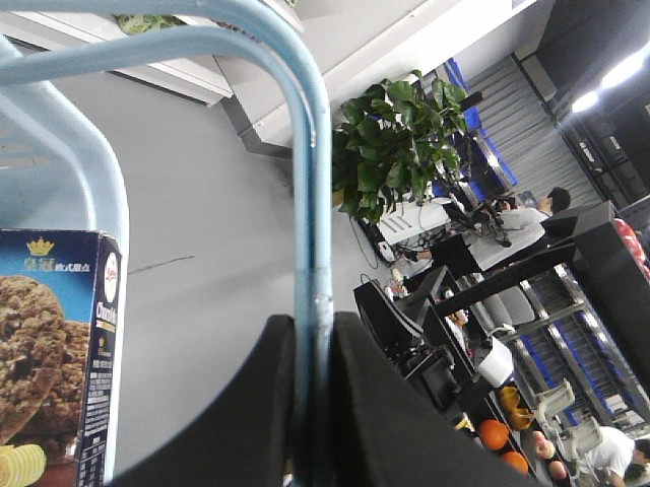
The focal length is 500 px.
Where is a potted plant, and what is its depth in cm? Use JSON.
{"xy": [400, 141], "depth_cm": 313.5}
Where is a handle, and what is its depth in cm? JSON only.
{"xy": [305, 202], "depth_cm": 11.2}
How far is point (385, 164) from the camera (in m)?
3.154
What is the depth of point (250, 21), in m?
0.124
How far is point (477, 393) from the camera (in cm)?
54.7
